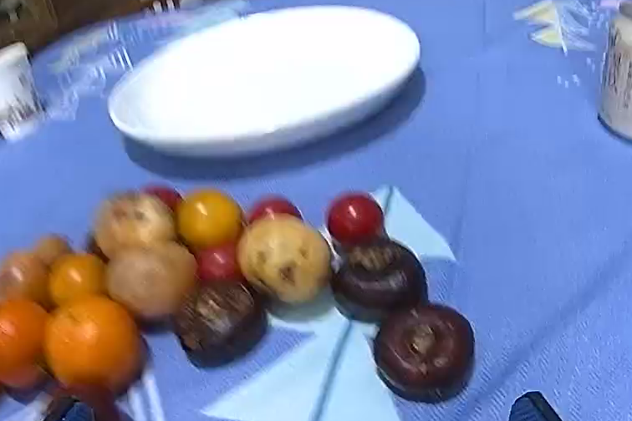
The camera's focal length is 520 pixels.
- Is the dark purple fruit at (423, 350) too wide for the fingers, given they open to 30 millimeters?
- yes
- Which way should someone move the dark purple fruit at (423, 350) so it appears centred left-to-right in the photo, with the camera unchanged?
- left
